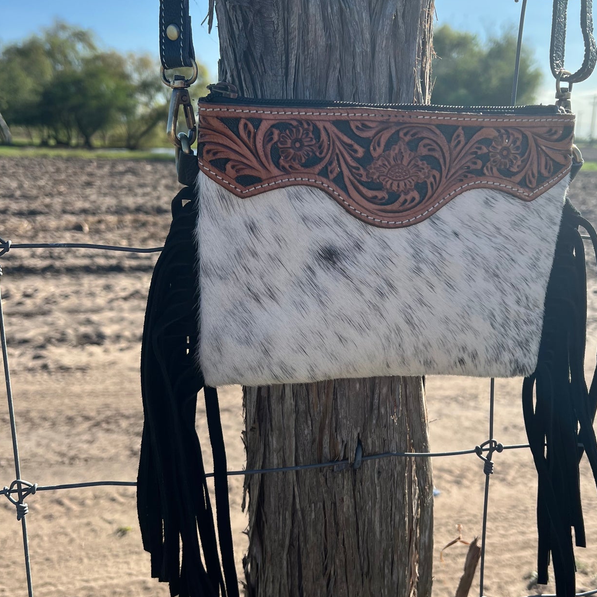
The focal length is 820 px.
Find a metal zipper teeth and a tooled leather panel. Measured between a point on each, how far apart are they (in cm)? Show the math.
Metal zipper teeth: at (383, 108), depth: about 51.7 cm
Tooled leather panel: at (383, 154), depth: about 52.1 cm
Offset across the image: about 2.8 cm
Depth offset = 52.1 - 51.7 = 0.4 cm
Total distance = sqrt(offset across the image^2 + depth offset^2) = sqrt(2.8^2 + 0.4^2) = 2.8 cm
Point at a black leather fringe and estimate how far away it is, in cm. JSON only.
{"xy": [182, 455], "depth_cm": 51.0}
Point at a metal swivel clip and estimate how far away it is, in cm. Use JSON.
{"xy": [190, 121], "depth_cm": 51.0}
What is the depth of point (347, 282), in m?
0.520
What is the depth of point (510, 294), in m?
0.547
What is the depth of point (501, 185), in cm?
54.0
